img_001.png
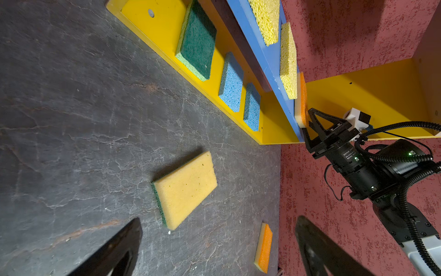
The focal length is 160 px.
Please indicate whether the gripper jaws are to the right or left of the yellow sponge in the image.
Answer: Left
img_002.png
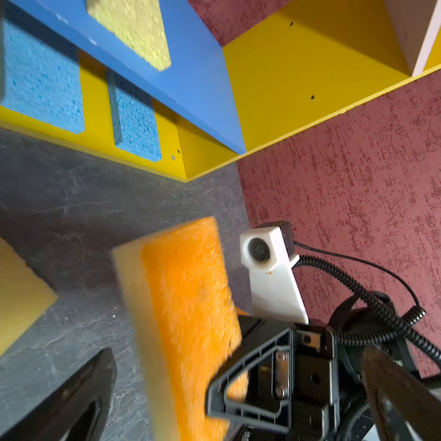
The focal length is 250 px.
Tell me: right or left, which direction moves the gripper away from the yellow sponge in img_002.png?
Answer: Right
